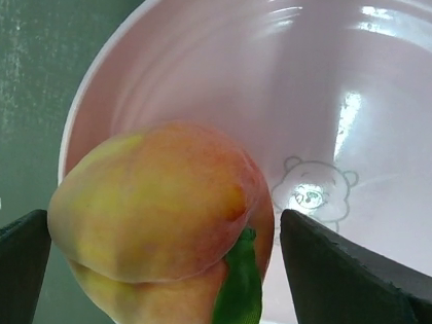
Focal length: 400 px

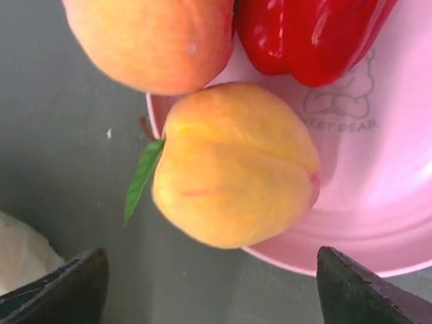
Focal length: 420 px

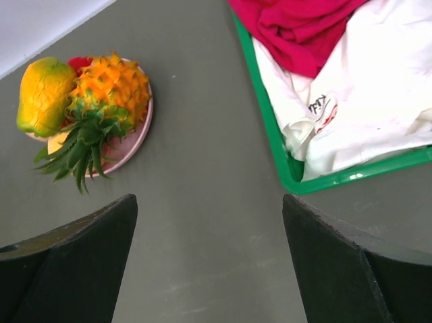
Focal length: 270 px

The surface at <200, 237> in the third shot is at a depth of 34.0 centimetres.
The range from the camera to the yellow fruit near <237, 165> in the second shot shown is 17.2 centimetres.
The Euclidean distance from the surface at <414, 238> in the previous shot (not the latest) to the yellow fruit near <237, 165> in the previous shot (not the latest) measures 10.8 centimetres.
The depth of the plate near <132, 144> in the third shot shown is 39.6 centimetres.
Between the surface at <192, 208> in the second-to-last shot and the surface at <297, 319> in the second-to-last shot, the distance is 12.7 centimetres.
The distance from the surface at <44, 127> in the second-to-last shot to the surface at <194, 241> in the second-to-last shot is 13.3 centimetres.
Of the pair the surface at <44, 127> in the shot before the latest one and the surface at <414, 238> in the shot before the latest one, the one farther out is the surface at <44, 127> in the shot before the latest one.
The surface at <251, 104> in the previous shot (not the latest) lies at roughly 18.2 centimetres from the camera.
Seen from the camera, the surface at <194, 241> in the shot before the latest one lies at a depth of 27.4 centimetres.
